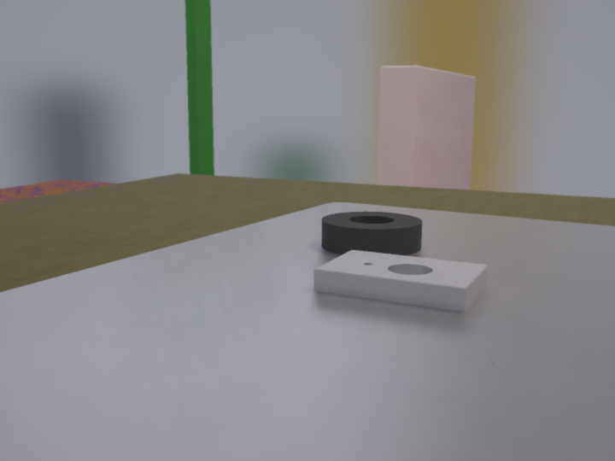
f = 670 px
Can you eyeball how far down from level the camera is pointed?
11°
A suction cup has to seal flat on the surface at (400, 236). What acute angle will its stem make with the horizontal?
0°
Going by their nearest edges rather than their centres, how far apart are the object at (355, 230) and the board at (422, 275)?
3.3 cm
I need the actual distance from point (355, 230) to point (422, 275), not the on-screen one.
9.7 cm
